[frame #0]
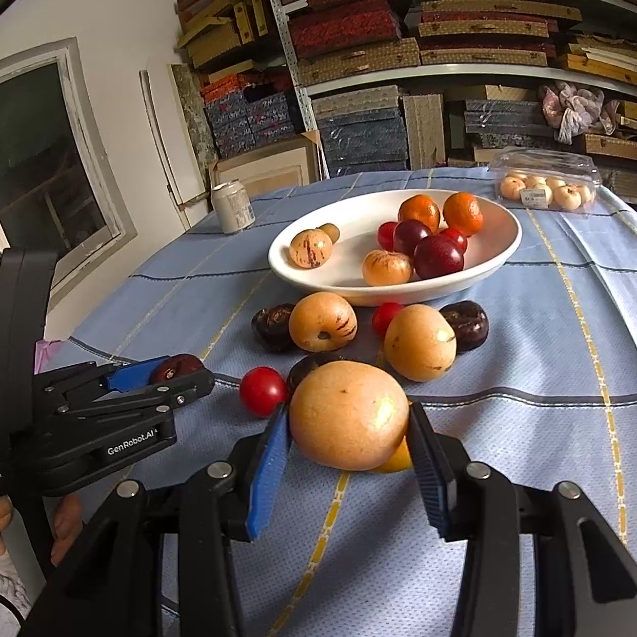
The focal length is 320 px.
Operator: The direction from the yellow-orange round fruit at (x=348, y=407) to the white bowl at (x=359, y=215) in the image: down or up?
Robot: up
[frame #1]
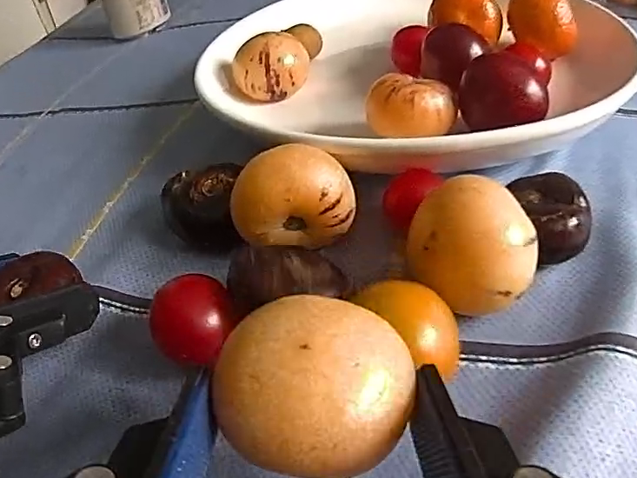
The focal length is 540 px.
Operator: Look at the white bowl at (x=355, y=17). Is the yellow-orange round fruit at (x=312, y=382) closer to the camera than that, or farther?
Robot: closer
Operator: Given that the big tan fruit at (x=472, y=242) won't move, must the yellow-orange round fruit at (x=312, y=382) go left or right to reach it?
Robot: right
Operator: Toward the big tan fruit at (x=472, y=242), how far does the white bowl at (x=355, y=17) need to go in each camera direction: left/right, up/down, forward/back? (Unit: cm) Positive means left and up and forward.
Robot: (-1.6, -16.8, -21.1)
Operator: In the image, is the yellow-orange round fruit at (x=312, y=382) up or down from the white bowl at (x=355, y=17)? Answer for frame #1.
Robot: down
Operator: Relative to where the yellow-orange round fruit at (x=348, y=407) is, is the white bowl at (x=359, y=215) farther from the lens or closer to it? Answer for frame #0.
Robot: farther
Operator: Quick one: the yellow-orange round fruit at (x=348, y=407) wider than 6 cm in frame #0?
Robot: No
